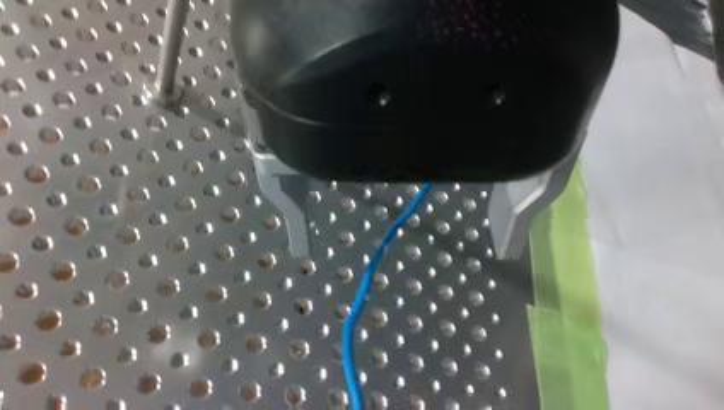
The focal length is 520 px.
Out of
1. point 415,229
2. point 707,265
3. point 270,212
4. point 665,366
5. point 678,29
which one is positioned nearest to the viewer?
point 270,212

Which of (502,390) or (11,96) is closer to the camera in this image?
(11,96)

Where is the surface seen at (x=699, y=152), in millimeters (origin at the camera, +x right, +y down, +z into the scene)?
(296, -61, 464)

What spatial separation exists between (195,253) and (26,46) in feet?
0.405

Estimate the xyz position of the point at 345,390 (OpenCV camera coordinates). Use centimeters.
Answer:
(-1.0, 7.7, 23.8)

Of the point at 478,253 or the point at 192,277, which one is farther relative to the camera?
the point at 478,253

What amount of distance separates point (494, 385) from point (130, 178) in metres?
0.206

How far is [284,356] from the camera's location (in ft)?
0.761

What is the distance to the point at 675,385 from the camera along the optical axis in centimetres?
33.2

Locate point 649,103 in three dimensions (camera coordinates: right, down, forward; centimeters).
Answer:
(24.8, -10.4, 45.8)

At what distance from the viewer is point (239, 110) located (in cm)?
27.3

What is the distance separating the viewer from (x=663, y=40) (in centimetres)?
52.1

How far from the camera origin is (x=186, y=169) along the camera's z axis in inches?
9.80

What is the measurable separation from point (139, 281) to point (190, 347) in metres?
0.035

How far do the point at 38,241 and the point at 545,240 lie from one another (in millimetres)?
274

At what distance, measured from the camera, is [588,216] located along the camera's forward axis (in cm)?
35.8

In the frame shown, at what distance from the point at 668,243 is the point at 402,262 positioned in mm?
233

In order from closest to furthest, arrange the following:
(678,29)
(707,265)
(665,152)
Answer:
1. (707,265)
2. (665,152)
3. (678,29)

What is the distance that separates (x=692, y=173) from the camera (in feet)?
1.456

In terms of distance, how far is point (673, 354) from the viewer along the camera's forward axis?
342mm

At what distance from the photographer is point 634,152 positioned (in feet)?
1.361

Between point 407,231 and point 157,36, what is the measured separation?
166 mm

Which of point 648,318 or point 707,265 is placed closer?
point 648,318
